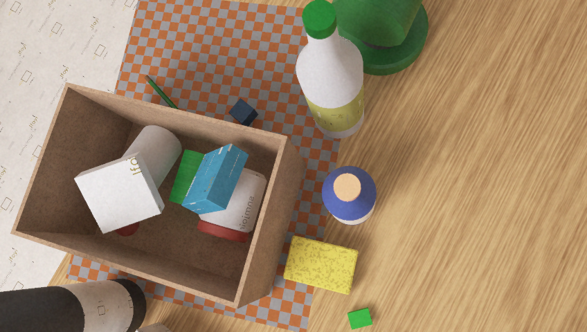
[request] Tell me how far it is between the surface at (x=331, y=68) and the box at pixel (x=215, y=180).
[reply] 18.9cm
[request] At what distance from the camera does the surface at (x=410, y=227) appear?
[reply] 64.7cm
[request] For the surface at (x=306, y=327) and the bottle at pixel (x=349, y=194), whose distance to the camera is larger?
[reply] the surface at (x=306, y=327)
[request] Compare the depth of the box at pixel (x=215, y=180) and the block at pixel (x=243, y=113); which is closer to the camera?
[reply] the box
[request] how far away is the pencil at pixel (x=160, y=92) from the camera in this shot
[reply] 74.0cm
